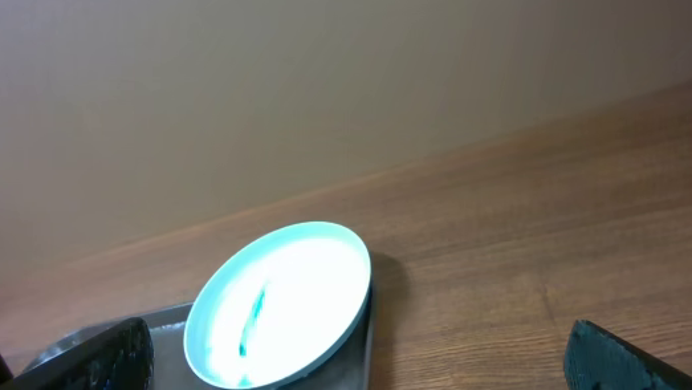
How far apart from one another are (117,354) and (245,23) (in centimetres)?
52.2

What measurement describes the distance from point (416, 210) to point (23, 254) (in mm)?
706

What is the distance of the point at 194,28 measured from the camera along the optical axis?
54.6 cm

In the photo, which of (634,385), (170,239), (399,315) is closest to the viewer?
(634,385)

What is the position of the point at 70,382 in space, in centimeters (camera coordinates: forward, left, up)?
(7.1, 4.4, -3.0)

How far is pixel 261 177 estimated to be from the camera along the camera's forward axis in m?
0.647

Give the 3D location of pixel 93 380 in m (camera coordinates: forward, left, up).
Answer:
(0.077, 0.044, -0.032)

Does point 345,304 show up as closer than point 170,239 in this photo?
Yes

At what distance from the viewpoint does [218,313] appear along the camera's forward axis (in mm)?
423

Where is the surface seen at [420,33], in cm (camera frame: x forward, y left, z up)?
(52.5, -9.3, 20.1)

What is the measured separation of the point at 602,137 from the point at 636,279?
23.7 centimetres

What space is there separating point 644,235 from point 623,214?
33mm

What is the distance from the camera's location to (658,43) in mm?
504

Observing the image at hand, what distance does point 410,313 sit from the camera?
357 millimetres

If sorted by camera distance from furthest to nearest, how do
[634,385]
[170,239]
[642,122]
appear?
[170,239], [642,122], [634,385]

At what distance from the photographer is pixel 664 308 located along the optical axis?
276 mm

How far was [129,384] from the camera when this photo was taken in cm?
8.8

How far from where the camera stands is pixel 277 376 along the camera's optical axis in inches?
13.56

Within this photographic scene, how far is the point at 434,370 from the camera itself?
0.302m

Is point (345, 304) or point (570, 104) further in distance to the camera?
point (570, 104)

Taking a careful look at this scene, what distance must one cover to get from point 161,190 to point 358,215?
0.335 meters

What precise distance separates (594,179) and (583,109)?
0.576ft

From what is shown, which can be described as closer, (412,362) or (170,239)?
(412,362)
